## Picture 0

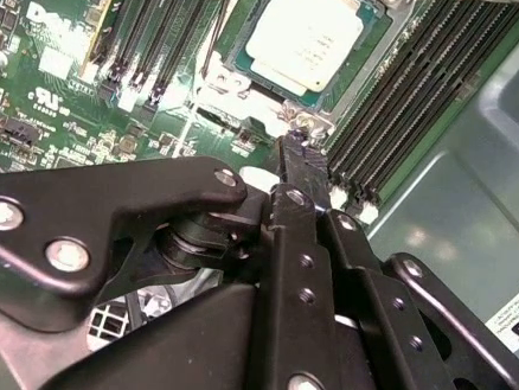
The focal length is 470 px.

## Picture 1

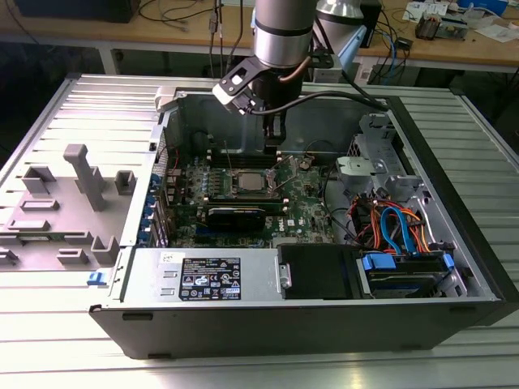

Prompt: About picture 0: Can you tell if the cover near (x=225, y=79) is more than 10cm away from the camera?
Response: Yes

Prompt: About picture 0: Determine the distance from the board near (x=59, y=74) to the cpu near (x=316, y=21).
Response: Around 12.2cm

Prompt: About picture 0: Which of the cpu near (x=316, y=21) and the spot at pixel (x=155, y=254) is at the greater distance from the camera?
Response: The cpu near (x=316, y=21)

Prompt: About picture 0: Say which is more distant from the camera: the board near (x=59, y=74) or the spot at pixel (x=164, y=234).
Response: The board near (x=59, y=74)

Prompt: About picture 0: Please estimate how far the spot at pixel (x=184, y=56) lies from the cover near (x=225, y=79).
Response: Around 2.2cm

